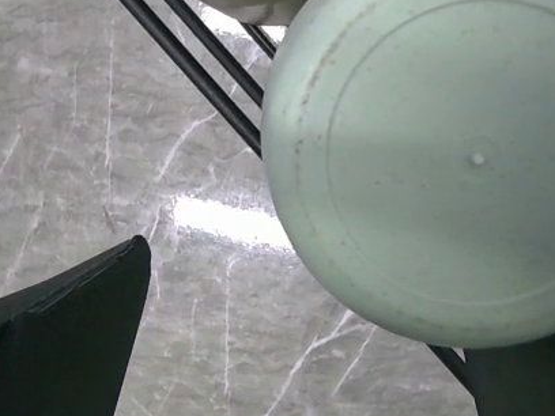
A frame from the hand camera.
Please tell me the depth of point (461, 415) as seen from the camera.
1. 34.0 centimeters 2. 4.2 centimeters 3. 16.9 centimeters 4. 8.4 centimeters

1

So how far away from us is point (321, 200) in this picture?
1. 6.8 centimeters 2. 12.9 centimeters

1

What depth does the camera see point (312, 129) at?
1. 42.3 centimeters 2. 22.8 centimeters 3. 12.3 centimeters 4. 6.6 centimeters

4

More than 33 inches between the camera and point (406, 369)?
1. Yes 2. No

2

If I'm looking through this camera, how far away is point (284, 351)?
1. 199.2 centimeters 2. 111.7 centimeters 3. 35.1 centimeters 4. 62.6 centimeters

3

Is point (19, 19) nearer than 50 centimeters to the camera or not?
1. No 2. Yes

2

